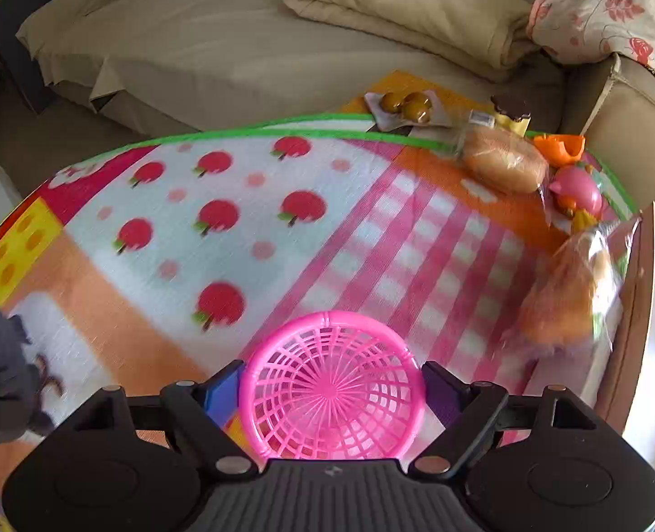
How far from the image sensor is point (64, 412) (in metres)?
0.154

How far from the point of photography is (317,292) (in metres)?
0.203

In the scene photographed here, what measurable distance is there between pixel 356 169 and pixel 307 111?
0.289 metres

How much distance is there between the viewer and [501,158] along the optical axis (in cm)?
22.2

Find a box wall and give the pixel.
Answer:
[632,298]

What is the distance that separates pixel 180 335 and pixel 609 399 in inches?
9.73

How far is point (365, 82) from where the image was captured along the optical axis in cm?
45.6

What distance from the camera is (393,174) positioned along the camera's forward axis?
0.822ft

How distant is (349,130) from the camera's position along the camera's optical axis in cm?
27.7

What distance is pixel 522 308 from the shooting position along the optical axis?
0.558 ft

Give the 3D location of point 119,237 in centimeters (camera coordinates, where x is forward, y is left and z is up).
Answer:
(21.9, 15.6, 2.4)

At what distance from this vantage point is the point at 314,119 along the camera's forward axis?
0.965ft

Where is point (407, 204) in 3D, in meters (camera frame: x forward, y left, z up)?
(0.237, -0.058, 0.045)

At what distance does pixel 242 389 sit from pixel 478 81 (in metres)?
0.567

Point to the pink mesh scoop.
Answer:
(330, 388)

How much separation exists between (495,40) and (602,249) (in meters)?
0.408

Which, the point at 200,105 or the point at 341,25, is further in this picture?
the point at 200,105

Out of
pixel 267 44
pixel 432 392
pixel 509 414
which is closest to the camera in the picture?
pixel 509 414
